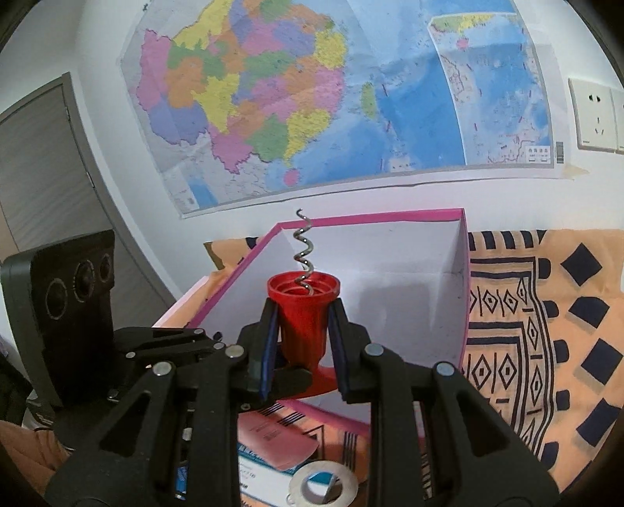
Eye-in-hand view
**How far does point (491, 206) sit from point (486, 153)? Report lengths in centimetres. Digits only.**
7.2

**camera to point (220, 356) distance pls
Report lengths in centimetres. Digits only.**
7.4

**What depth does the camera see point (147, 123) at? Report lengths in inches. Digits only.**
21.1

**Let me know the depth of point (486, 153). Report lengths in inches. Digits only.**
8.2

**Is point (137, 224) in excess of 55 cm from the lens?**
Yes

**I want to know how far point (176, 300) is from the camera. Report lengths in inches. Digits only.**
54.7

